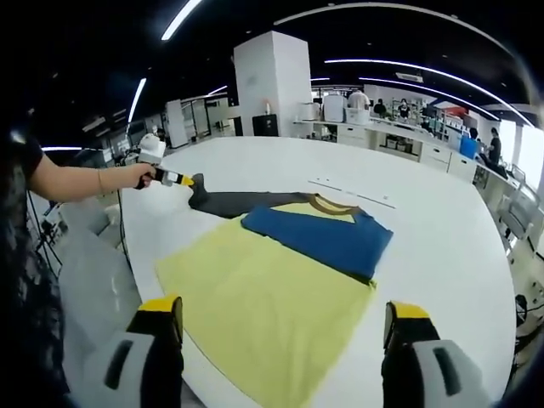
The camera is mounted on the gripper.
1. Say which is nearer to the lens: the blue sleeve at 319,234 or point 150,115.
The blue sleeve at 319,234
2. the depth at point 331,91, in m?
4.918 m
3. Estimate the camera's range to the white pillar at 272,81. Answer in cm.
209.4 cm
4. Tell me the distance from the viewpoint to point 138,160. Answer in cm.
31.9 cm
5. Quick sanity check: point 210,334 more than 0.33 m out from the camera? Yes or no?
No
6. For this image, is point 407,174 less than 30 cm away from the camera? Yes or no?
No
